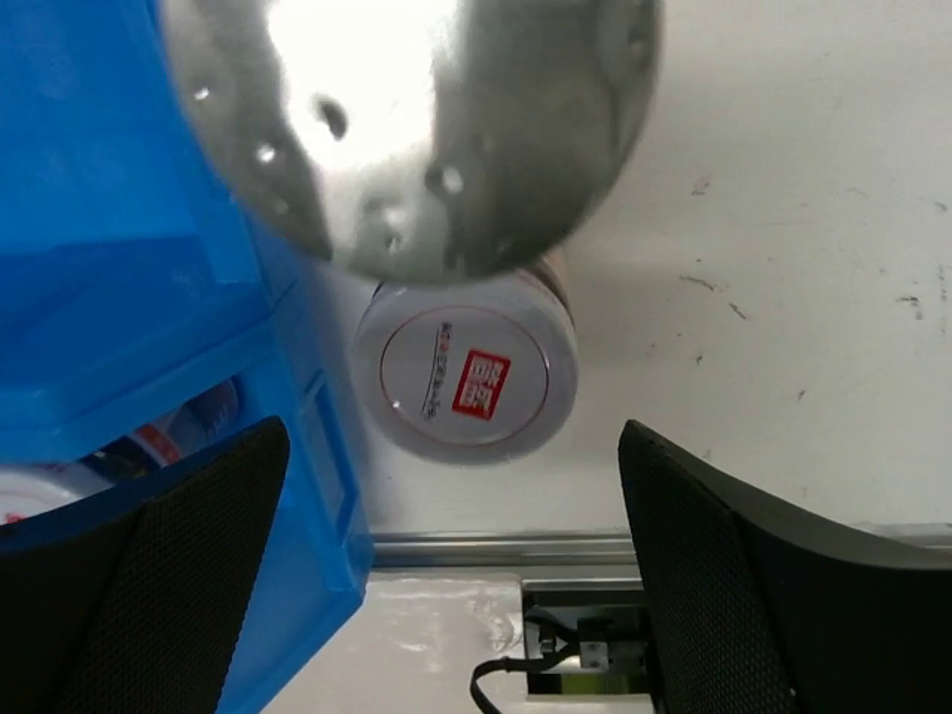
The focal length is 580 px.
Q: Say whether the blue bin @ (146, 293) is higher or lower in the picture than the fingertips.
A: Higher.
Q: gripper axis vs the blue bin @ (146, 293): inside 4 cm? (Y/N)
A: N.
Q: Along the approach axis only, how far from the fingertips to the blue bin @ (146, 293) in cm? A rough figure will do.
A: About 5 cm.
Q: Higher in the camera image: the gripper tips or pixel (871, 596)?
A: The gripper tips.
